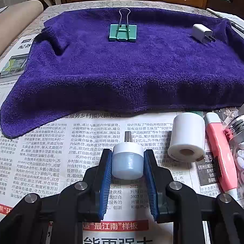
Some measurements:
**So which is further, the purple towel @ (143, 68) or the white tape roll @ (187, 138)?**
purple towel

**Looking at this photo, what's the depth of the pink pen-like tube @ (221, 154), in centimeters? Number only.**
12.0

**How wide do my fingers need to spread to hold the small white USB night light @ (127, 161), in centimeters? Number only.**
2.1

